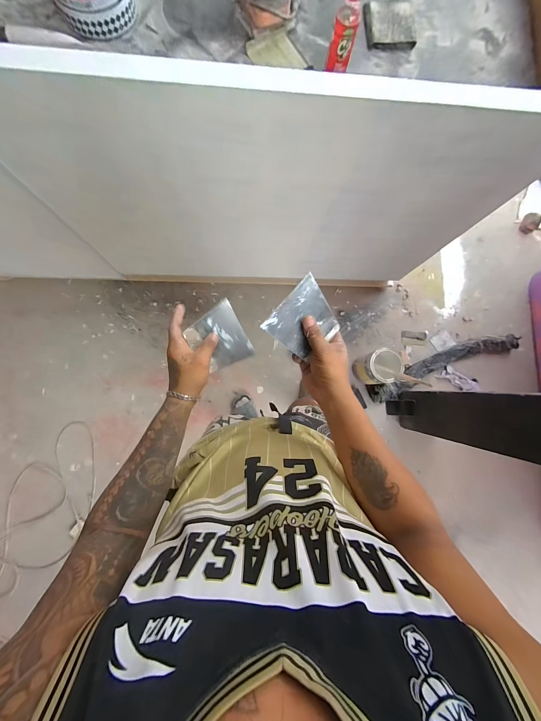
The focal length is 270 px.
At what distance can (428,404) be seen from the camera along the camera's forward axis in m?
1.332

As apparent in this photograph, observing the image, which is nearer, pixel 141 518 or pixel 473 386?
pixel 141 518

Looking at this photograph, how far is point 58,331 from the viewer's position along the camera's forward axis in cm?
143.8

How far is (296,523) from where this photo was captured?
0.273 m

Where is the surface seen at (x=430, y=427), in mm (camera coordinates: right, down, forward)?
(802, 337, 1337)

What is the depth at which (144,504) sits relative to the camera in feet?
1.263

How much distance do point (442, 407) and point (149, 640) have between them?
1379 mm

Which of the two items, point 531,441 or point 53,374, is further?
point 53,374

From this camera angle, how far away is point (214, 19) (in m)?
0.645

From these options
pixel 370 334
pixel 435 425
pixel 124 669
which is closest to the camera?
pixel 124 669

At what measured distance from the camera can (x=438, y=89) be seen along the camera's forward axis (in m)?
0.660

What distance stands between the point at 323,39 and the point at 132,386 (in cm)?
148.2

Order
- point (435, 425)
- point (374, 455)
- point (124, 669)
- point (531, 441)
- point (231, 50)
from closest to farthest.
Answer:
point (124, 669) < point (374, 455) < point (231, 50) < point (531, 441) < point (435, 425)

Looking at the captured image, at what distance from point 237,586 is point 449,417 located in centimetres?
130.6

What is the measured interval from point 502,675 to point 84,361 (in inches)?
67.03

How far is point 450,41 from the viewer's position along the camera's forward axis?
71.2 cm

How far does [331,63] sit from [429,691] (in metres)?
0.970

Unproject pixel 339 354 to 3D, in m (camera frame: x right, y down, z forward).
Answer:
(0.102, -0.009, 0.394)

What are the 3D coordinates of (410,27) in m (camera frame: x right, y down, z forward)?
(0.356, -0.849, 0.678)

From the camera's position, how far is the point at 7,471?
137.0cm

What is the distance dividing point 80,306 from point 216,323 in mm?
1386

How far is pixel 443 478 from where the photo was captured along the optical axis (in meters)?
1.726

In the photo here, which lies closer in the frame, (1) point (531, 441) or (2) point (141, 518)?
(2) point (141, 518)
